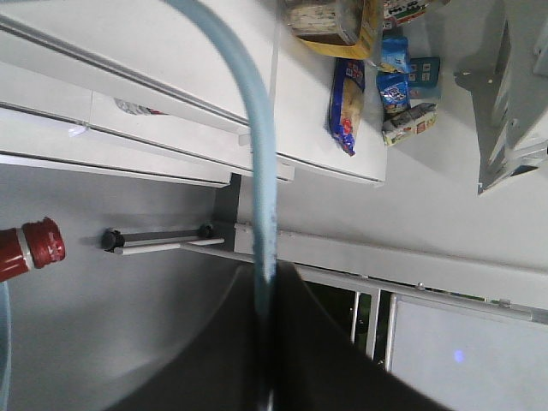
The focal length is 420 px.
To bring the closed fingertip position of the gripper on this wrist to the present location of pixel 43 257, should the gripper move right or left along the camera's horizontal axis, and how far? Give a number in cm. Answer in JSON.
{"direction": "left", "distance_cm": 13.6}

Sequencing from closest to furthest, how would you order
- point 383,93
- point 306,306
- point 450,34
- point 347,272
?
point 306,306 → point 450,34 → point 383,93 → point 347,272

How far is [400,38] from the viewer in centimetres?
92.5

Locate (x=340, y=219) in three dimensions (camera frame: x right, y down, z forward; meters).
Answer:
(0.280, 0.118, 1.548)

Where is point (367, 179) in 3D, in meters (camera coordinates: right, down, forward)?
(0.273, -0.021, 1.110)

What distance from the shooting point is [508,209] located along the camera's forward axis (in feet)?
4.338

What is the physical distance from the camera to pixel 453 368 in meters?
1.079

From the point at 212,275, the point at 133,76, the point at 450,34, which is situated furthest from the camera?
the point at 212,275

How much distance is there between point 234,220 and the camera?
176.5cm

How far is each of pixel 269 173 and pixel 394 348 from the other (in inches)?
46.72

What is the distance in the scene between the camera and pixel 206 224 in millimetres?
1739

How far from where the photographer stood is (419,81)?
1173 mm

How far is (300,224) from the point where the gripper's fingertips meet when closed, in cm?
150.6

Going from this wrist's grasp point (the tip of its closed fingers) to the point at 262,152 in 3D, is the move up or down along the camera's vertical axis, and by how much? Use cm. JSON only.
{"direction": "up", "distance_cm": 3.8}

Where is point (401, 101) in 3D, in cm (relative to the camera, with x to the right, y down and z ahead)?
(37.8, -23.8, 116.9)

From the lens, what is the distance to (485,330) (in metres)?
1.059

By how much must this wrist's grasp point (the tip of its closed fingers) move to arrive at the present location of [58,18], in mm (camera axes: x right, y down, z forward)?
(-128, -136, 144)

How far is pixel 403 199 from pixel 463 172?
0.206 m

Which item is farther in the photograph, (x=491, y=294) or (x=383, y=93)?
(x=491, y=294)

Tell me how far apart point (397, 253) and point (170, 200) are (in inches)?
32.19

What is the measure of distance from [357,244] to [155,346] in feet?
2.645

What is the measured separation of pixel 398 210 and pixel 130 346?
100.8 centimetres

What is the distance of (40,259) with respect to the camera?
0.261m

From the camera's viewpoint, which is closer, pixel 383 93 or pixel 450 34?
pixel 450 34

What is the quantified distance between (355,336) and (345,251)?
0.344 metres

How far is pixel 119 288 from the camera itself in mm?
1319

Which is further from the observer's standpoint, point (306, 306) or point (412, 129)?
point (412, 129)
